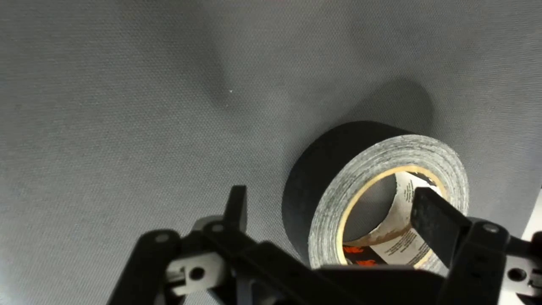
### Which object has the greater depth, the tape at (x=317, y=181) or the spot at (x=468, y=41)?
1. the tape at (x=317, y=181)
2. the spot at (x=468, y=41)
2. the spot at (x=468, y=41)

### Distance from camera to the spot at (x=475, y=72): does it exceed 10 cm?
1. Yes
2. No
1. Yes

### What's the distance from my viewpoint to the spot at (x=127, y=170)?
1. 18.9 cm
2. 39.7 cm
1. 18.9 cm

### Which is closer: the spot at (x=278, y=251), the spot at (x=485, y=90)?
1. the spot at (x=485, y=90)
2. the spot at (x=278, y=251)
2. the spot at (x=278, y=251)

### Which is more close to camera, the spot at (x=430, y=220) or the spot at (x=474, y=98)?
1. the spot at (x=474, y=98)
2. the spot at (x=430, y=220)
2. the spot at (x=430, y=220)

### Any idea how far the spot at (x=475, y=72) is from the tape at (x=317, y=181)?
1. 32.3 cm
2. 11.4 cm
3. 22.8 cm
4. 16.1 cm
4. 16.1 cm

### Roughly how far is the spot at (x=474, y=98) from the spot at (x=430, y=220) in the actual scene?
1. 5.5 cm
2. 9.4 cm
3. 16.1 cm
3. 16.1 cm

